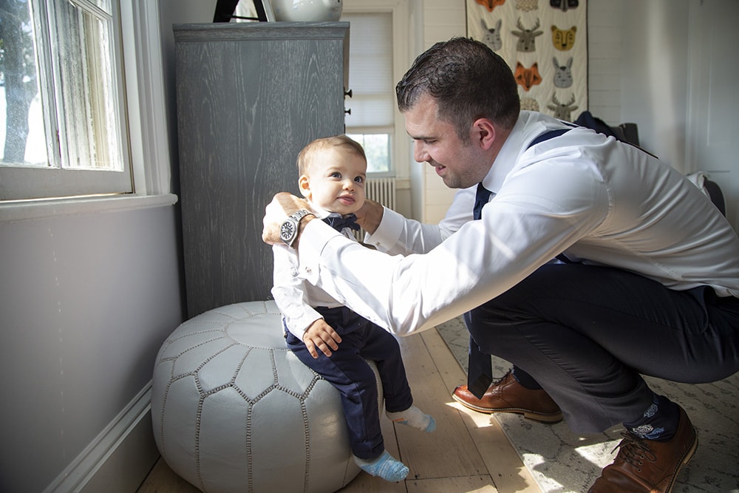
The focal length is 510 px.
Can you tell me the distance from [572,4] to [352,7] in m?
2.14

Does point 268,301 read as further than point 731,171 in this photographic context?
No

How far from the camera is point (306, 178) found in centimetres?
132

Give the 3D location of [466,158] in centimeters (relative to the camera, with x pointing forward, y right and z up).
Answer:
(118, 23, 21)

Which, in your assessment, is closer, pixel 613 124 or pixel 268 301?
pixel 268 301

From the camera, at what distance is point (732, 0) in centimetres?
319

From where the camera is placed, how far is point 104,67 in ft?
4.52

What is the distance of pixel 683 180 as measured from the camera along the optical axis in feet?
3.70

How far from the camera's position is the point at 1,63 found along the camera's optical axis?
0.90 metres

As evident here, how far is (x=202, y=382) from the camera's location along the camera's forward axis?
3.73 feet

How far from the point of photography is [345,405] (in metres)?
1.17

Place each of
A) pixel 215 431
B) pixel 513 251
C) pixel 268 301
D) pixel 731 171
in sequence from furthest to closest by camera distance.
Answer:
pixel 731 171 → pixel 268 301 → pixel 215 431 → pixel 513 251

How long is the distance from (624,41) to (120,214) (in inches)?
195

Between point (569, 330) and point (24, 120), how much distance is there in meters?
1.23

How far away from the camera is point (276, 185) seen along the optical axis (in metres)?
1.70

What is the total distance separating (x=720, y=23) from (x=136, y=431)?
3954mm

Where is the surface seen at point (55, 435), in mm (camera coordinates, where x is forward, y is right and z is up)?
(955, -592, -357)

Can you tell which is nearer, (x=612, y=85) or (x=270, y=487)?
(x=270, y=487)

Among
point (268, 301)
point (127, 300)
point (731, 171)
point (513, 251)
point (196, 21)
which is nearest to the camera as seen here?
point (513, 251)

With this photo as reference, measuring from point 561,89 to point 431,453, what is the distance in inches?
167

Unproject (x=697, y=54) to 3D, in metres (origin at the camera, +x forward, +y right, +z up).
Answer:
(3.45, 2.23, 1.31)

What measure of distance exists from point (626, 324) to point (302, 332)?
72 centimetres

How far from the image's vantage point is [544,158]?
3.25ft
